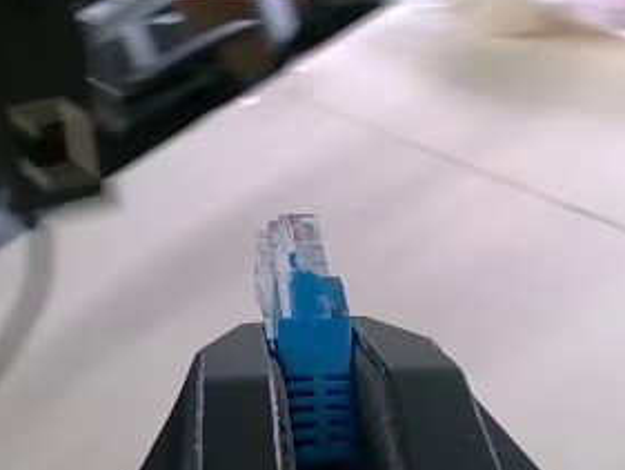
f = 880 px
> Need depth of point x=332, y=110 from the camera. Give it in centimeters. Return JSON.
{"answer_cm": 62.4}
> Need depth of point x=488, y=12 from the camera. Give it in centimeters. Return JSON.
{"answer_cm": 57.1}
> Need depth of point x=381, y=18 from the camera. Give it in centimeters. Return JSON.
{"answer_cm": 72.6}
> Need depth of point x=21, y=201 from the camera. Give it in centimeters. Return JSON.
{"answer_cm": 17.5}
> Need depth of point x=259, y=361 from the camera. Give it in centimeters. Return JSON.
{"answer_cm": 8.1}
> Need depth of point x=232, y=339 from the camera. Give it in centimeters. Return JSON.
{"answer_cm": 8.8}
